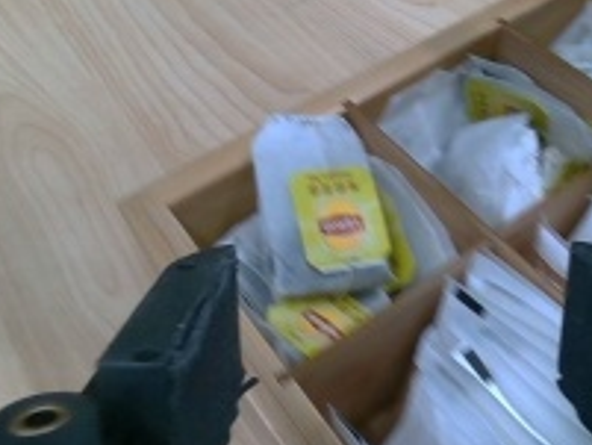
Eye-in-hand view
[request] What's the distance to the point at <393, 396> from the camera position (centimetres)?
[reply] Around 17.8 cm
[request] Please tell me the depth of the point at <475, 355> as seen from the camera. Measure in centimetres.
[reply] Around 15.8 cm
[request] The point at <469, 4> and the point at <39, 42>: distance (centimetres)?
[reply] Around 24.6 cm
[request] Say the depth of the point at <33, 243>. Measure in centimetres.
[reply] Around 29.1 cm
[request] What depth would a depth sensor at the camera report for the point at <564, 213> (centimetres)?
[reply] Around 18.7 cm
